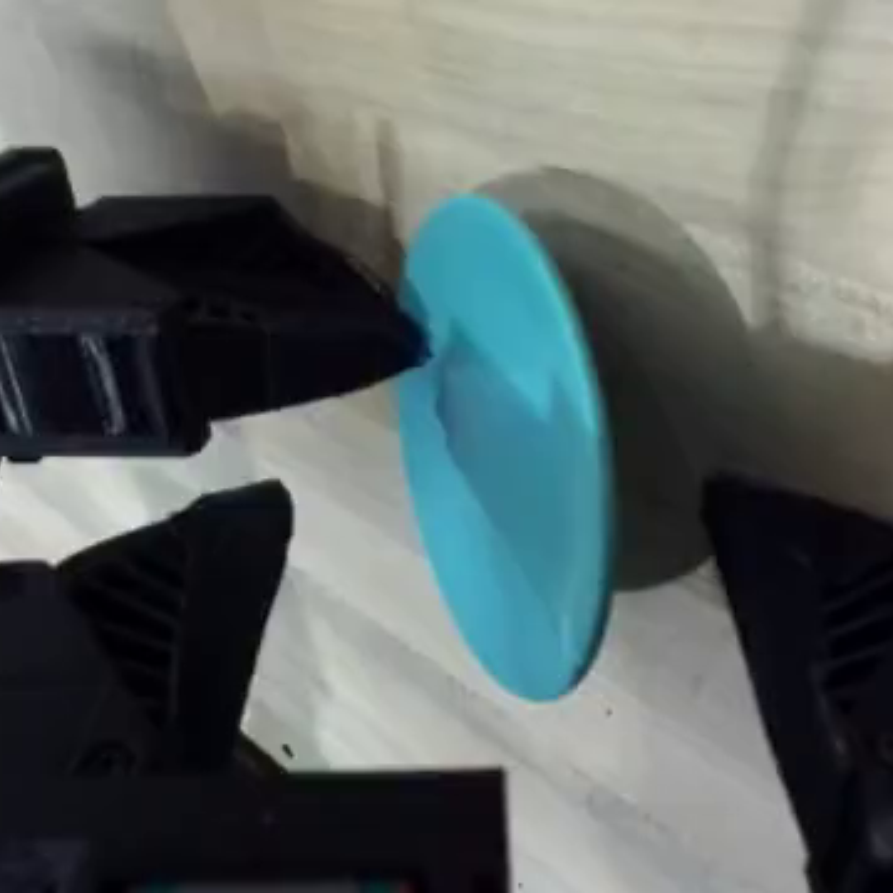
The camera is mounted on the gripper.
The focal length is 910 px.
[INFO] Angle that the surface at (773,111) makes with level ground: 0 deg
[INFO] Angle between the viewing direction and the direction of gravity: 52 deg
